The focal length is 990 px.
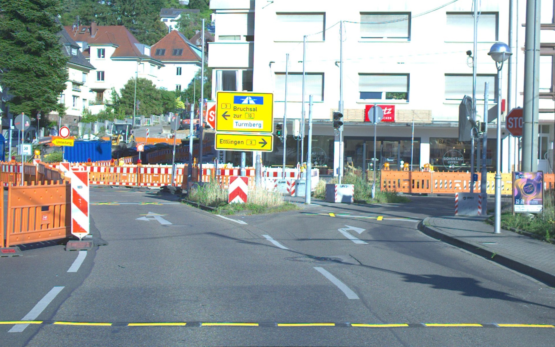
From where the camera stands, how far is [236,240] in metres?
18.5

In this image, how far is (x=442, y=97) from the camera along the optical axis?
4810 cm

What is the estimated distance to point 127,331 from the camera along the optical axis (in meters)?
8.72

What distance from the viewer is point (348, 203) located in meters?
32.1

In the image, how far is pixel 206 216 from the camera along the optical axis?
25.4m

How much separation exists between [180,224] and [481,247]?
7759 mm

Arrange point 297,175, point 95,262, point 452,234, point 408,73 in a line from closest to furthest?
point 95,262 → point 452,234 → point 297,175 → point 408,73

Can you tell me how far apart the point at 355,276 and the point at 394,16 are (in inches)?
1466

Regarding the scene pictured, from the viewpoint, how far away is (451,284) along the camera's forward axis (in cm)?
1220

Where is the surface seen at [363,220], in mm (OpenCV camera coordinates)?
(2174, 1249, 24482)

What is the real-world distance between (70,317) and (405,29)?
135 feet

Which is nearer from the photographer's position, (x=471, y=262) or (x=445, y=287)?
(x=445, y=287)

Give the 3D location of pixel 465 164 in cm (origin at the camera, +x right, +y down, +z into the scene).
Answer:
(919, -26, 4802)

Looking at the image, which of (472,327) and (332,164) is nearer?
(472,327)

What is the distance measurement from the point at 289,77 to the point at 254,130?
68.7ft

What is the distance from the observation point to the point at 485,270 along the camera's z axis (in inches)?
549

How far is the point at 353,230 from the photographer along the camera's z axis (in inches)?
834

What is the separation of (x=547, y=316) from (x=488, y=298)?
1.23 m

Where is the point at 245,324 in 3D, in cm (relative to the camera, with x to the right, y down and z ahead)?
(-28, 143, 923)

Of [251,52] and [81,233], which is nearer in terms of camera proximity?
[81,233]

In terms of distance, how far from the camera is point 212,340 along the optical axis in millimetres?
8333

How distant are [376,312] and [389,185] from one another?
32.6 metres

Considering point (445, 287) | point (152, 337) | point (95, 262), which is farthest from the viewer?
point (95, 262)
